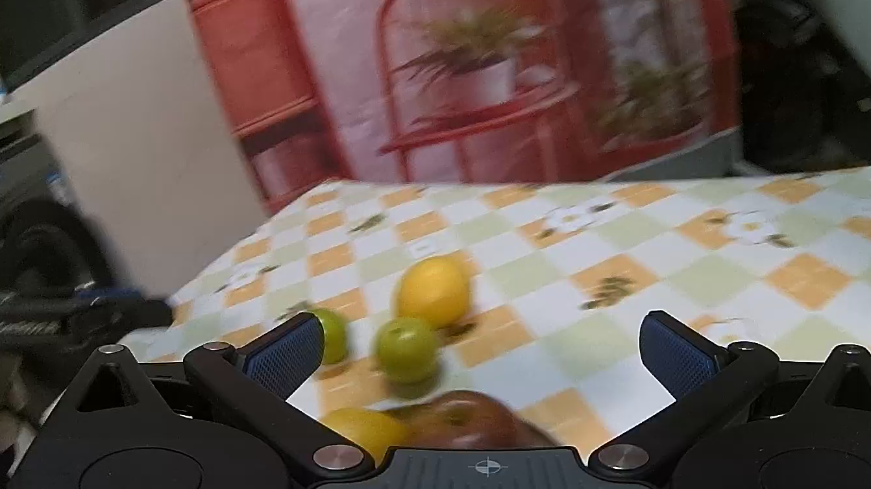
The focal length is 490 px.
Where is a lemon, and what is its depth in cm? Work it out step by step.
Pixel: (433, 291)
Opposite edges: (396, 291), (470, 291)
Apparent size = 470 − 396 = 74 px
Physical size ≈ 5.6 cm
Depth = focal length × physical size ÷ apparent size = 490 × 5.6 ÷ 74 = 37.1 cm
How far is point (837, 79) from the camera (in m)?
0.925
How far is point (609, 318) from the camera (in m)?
0.336
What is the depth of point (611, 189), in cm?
51.8
